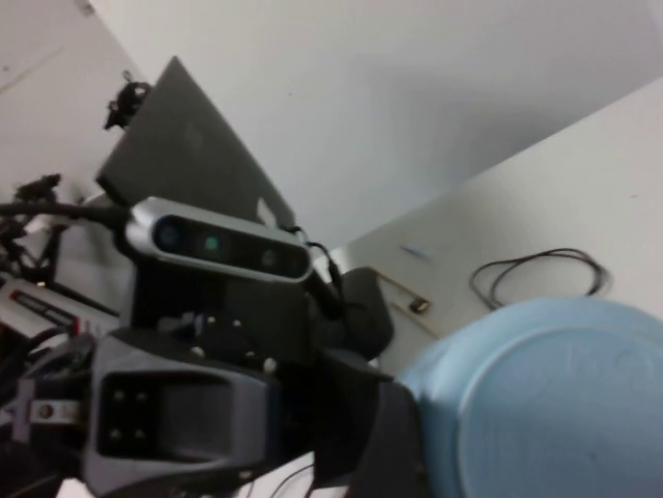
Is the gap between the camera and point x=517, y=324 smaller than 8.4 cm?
No.
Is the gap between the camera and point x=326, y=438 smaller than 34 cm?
Yes.
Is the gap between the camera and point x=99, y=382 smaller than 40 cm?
Yes.
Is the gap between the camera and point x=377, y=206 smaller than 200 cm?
Yes.
